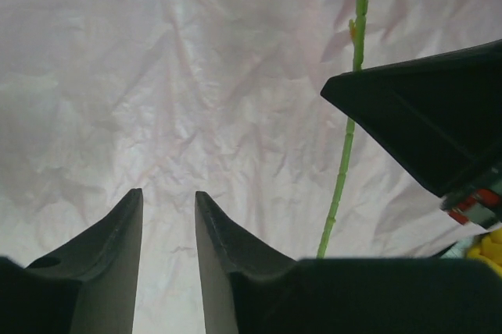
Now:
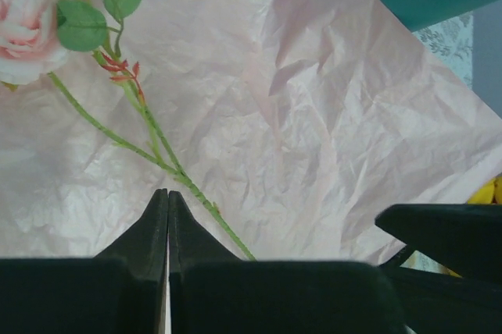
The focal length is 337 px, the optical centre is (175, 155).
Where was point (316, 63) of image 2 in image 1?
[382, 29]
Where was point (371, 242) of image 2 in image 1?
[407, 238]
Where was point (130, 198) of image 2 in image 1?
[156, 152]
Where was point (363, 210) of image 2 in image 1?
[406, 203]
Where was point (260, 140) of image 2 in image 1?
[305, 109]
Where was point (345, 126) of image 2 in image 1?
hidden
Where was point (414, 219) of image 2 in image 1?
moved
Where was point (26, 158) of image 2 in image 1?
[48, 88]
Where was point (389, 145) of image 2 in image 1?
hidden
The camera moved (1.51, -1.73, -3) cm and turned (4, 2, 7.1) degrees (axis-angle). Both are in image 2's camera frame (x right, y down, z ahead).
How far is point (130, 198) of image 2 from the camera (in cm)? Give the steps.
Same point in image 1: (156, 152)
Lens distortion: small
Corrected for the turn = (156, 152) rotated by (-4, -2, -7.1) degrees = (145, 179)
Shift in y = 179 - 198 = -19 px
Pixels from centre = 179 - 155 = 24 px
Depth = (focal length * move down - pixels from centre * move ahead) / shift = (337 * (-1.73) - 24 * (-3)) / (-19) = (-583.01 - (-72)) / (-19) = -511.01 / (-19) = 26.9 cm
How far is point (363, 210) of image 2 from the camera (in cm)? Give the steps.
Same point in image 1: (406, 203)
Lens distortion: small
Corrected for the turn = (406, 203) rotated by (-4, -2, -7.1) degrees = (397, 198)
Shift in x = 397 - 363 = 34 px
Pixels from centre = 397 - 175 = 222 px
Depth = (focal length * move right - pixels from centre * move ahead) / shift = (337 * 1.51 - 222 * (-3)) / 34 = (508.87 - (-666)) / 34 = 1174.87 / 34 = 34.6 cm
